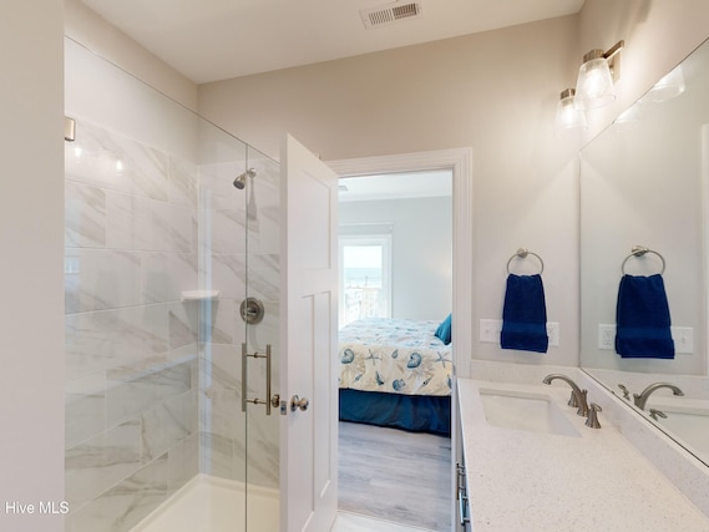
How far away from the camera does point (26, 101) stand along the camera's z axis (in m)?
0.49

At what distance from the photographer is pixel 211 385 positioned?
6.74 ft

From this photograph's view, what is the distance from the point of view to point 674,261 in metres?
1.01

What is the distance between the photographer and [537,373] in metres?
1.61

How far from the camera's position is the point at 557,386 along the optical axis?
1.59 m

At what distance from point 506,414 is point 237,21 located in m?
2.29

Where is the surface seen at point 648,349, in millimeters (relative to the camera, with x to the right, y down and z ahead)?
(1033, 294, 1151)

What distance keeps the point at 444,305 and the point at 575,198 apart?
3.73m

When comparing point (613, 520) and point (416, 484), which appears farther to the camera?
point (416, 484)

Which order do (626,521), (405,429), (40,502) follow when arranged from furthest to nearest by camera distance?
(405,429), (626,521), (40,502)

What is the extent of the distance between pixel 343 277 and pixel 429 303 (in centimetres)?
157

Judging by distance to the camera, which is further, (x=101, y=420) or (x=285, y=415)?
(x=101, y=420)

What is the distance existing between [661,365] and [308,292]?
1295 millimetres

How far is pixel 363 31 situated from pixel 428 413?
2.88 m

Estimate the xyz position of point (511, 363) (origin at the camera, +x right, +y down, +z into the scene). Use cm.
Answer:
(79, 49, 165)

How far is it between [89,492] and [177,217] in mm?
1398

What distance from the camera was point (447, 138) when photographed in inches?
68.2

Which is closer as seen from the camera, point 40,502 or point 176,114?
point 40,502

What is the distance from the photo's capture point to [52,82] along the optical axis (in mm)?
531

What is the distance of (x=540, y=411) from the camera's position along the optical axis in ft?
4.91

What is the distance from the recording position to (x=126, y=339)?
65.8 inches

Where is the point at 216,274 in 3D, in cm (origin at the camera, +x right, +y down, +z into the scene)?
(-86, 6, 204)

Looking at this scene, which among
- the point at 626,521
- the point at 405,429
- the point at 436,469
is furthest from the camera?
the point at 405,429
